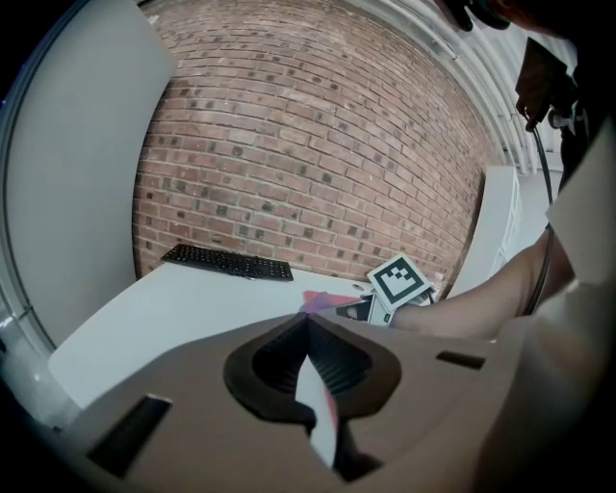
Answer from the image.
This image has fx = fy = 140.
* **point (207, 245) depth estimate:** 54.0 centimetres
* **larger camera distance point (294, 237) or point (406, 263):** point (294, 237)
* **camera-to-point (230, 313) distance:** 29.0 centimetres
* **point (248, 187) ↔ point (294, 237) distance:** 26.7 centimetres
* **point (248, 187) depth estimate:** 51.0 centimetres
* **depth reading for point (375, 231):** 66.3 centimetres
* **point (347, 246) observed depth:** 65.7 centimetres
